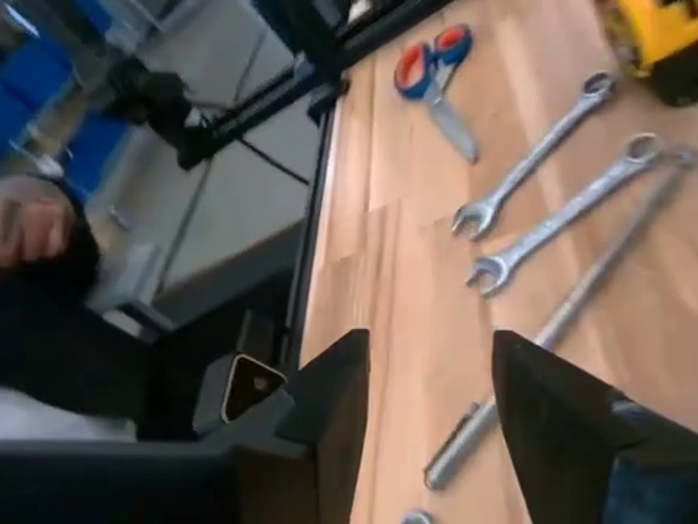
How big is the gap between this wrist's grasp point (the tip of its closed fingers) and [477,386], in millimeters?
139

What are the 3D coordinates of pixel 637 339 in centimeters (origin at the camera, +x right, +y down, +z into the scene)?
(12.8, 3.4, 19.6)

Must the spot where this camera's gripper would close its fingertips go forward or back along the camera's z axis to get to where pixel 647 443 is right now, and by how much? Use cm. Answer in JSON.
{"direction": "back", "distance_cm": 5.3}

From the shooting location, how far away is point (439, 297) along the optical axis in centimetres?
28.0

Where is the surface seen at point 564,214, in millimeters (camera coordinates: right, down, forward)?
(122, -27, 254)

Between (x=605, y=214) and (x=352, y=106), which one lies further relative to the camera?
(x=352, y=106)

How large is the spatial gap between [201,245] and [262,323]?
6.974 feet

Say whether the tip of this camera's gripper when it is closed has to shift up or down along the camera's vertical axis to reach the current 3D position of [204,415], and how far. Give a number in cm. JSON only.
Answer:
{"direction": "down", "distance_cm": 6.6}

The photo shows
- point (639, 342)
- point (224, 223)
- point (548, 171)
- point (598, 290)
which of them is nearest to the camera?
point (639, 342)

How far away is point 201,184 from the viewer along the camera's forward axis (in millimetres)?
2848

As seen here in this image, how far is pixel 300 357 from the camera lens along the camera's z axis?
32.8 cm

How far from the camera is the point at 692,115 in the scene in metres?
0.239

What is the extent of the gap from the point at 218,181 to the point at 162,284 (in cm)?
67.7

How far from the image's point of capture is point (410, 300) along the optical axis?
0.294 meters

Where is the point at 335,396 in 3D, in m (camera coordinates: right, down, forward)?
(-0.002, 0.020, 0.070)

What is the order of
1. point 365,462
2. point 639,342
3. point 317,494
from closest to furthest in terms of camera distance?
point 317,494
point 639,342
point 365,462

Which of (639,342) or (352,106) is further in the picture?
(352,106)

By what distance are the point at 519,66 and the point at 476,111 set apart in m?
0.050

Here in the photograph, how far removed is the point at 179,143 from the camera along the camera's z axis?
0.669 m

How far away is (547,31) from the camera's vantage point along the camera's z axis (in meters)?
0.363

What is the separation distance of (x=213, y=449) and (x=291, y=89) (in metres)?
0.600

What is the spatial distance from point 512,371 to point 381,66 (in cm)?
48.6

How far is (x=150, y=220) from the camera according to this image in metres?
3.037

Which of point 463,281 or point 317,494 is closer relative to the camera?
point 317,494

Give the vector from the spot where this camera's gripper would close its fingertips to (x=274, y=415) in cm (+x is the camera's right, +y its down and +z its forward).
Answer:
(-3.0, 0.2, -4.3)

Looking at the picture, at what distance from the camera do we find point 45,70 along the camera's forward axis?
3.388m

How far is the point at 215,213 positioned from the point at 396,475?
2.368 meters
